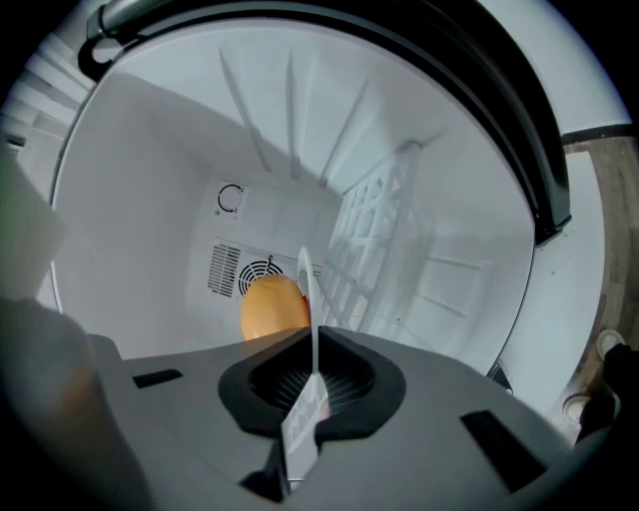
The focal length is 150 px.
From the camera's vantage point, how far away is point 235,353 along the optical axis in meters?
0.063

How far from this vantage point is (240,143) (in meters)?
0.127

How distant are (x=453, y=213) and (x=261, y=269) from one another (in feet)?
0.922

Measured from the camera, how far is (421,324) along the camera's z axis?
19.3 centimetres

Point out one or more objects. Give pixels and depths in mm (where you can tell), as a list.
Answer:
- food (272, 307): 117 mm
- plate (311, 299)

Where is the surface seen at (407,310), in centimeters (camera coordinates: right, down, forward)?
(15.2, 9.9, 22.7)

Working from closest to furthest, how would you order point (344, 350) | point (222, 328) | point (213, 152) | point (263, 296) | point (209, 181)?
point (344, 350) < point (263, 296) < point (213, 152) < point (209, 181) < point (222, 328)

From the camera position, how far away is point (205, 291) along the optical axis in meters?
0.226

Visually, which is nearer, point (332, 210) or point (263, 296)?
point (263, 296)

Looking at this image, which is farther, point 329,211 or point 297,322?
point 329,211

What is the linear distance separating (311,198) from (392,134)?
0.536 feet

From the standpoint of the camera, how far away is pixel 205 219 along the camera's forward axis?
0.210 metres

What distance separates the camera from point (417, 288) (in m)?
0.222

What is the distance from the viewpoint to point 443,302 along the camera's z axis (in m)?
0.172

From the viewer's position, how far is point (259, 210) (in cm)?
22.4

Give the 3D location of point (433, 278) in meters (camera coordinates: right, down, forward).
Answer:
(0.177, 0.040, 0.198)

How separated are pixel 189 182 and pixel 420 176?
274mm

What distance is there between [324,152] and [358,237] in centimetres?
8.5
